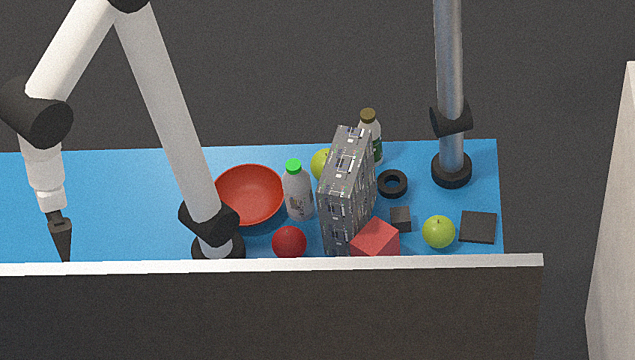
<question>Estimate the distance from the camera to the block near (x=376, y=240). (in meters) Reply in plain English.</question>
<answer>It's 2.22 metres away.</answer>
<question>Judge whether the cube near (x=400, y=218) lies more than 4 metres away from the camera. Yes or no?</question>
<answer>No</answer>
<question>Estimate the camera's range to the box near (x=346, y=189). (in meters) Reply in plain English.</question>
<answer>The camera is 2.15 metres from the box near (x=346, y=189).</answer>
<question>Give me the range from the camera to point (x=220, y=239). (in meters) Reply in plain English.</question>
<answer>Its depth is about 2.21 metres.</answer>
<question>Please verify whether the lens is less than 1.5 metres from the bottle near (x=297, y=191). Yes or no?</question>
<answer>No</answer>
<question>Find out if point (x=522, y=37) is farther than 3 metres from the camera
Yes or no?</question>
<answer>Yes</answer>
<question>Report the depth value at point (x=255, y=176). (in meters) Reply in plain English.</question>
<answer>Approximately 2.42 metres.</answer>
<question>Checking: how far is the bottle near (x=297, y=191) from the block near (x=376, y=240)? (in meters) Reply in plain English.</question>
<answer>Just about 0.18 metres.</answer>
